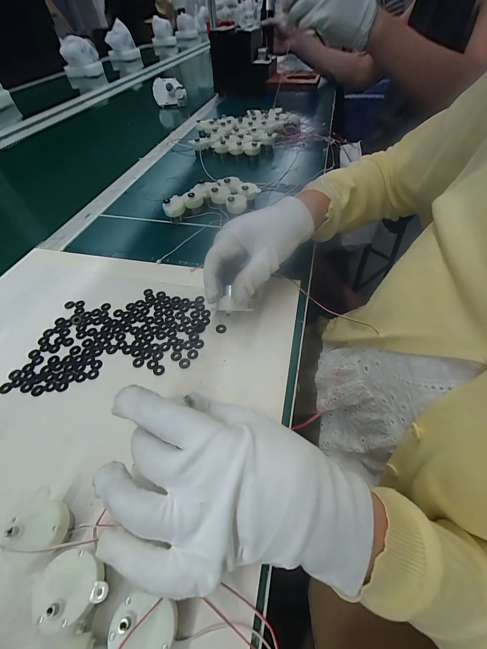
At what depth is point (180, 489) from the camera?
14.8 centimetres

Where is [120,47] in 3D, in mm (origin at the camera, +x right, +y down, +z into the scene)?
(-564, -1273, 1211)

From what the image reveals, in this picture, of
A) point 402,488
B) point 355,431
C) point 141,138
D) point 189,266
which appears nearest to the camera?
point 402,488

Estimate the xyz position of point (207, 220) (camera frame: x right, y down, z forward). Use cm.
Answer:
(-5.5, -16.0, 40.7)

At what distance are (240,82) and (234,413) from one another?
106.0 centimetres

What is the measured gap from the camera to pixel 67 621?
0.136 meters

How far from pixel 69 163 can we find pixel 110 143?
14.0 centimetres

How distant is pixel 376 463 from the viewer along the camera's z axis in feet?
0.952

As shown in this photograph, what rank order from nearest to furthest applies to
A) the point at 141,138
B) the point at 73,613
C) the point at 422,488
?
the point at 73,613, the point at 422,488, the point at 141,138

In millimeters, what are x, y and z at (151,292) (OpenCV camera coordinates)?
(-110, -38, 316)

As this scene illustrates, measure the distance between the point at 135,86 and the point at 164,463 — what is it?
1.441 m

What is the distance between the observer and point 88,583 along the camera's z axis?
146 millimetres

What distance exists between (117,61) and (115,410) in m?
1.763

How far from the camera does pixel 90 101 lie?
35.31 inches

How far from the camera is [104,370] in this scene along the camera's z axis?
0.255 metres

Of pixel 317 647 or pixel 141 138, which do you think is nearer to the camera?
pixel 317 647

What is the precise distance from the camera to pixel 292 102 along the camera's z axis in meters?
0.785

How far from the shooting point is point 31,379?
251 millimetres

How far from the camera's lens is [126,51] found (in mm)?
1249

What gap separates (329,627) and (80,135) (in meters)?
1.131

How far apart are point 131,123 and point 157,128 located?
0.096 meters

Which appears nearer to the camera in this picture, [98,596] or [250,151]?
[98,596]

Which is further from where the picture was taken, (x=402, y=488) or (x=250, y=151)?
(x=250, y=151)
